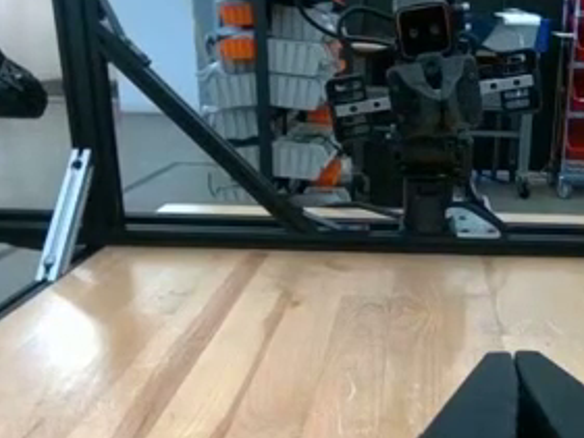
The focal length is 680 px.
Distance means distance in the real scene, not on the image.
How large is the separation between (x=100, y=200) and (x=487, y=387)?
2.449ft

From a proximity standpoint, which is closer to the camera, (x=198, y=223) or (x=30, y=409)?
(x=30, y=409)

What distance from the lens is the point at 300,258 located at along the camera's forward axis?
29.55 inches

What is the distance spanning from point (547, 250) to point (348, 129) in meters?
0.285

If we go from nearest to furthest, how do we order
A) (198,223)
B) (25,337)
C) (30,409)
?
(30,409)
(25,337)
(198,223)

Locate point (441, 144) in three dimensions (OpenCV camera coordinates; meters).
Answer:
(0.159, -0.080, 0.701)

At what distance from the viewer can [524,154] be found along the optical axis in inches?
165.22

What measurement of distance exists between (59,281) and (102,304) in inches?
3.19

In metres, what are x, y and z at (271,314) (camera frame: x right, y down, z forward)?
(-0.016, 0.084, 0.602)

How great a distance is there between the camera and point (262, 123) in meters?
3.020

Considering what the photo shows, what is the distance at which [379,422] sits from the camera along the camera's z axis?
42.4 cm

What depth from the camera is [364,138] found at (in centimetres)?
60.4

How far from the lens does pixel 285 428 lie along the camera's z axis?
16.75 inches

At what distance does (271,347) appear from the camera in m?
0.538

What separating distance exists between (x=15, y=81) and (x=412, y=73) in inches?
23.09

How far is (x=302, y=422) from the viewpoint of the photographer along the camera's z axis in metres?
0.432

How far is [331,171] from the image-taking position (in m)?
3.244

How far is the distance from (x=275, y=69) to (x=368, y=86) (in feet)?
8.183

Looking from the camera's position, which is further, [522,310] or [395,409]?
[522,310]

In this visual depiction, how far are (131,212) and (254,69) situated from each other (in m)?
2.210

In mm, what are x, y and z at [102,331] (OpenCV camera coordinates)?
(-148, 92, 586)

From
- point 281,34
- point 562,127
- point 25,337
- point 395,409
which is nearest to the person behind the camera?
point 395,409

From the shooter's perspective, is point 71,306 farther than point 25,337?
Yes
